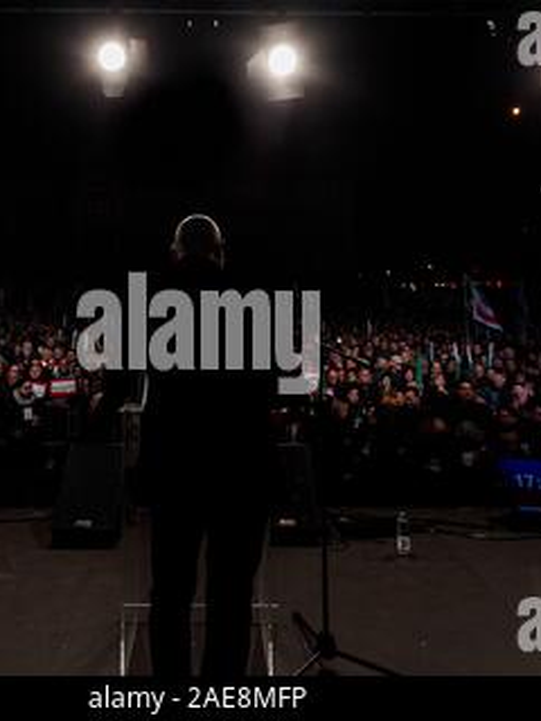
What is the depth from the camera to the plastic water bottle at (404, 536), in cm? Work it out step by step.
Edges: (403, 510), (403, 556)
True size parallel to the image plane ≈ 35.6 cm
Size in the image = 556 - 510 = 46 px
Focal length ≈ 670 px
Distance from the camera = focal length * true size / size in the image = 670 * 35.6 / 46 = 518.5 cm
